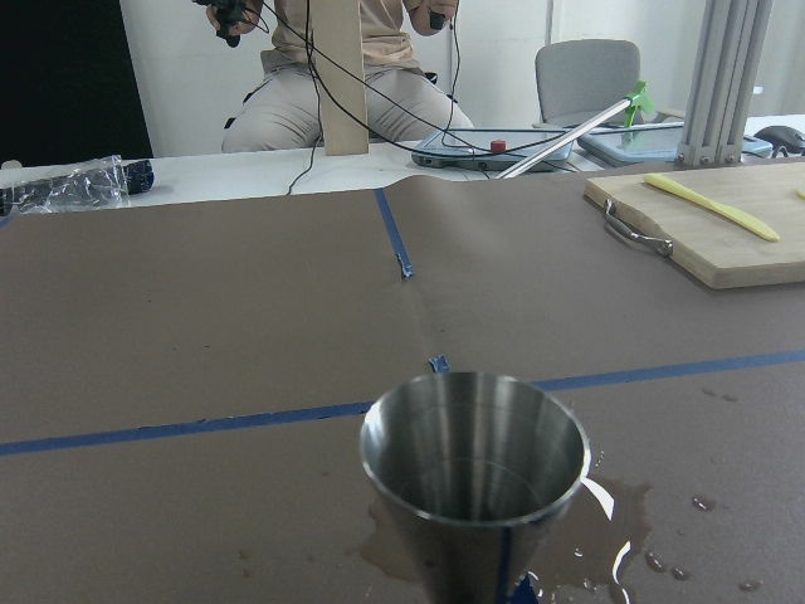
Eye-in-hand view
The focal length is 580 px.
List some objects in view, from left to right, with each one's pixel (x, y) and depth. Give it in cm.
1. clear plastic bag: [97, 183]; 90.4 cm
2. stainless steel cup: [471, 471]; 14.6 cm
3. gray office chair: [576, 81]; 212.9 cm
4. yellow plastic knife: [662, 181]; 57.2 cm
5. wooden cutting board: [717, 251]; 44.2 cm
6. black computer mouse: [789, 137]; 115.1 cm

